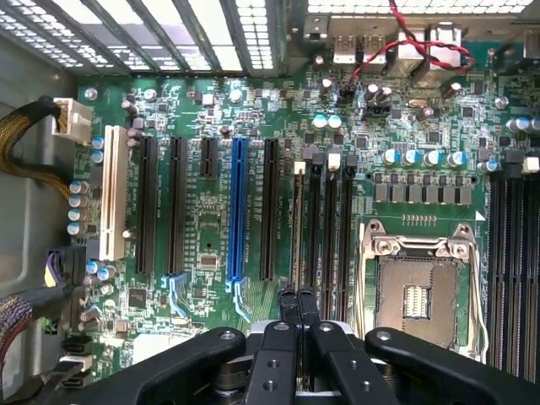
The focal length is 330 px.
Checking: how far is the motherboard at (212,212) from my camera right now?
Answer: 8.7 inches
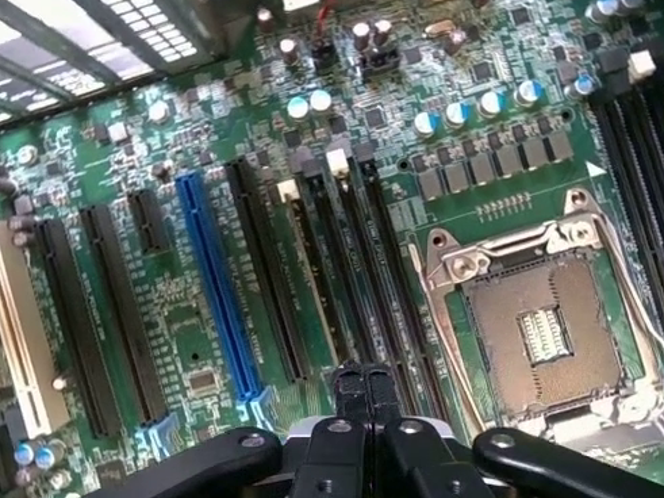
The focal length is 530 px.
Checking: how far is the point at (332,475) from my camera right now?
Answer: 3.5 inches
